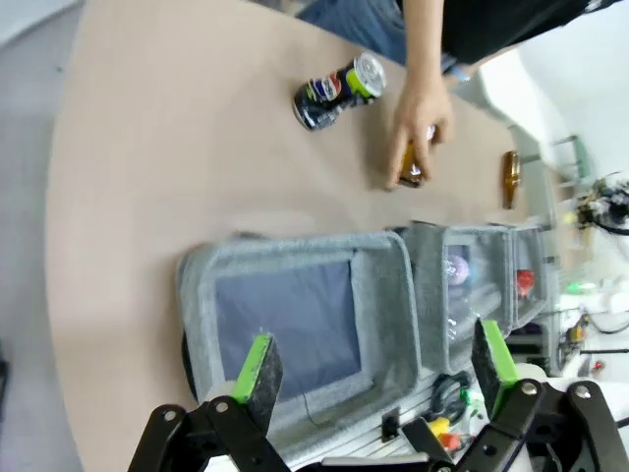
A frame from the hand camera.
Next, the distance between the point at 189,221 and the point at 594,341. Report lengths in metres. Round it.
about 2.71 m

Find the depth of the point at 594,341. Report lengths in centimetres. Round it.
about 190 cm

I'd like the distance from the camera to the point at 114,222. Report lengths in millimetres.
about 325 mm

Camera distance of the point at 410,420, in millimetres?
about 768 mm

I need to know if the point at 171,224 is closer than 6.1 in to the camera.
nope

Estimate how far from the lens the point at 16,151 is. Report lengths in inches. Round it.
about 33 in

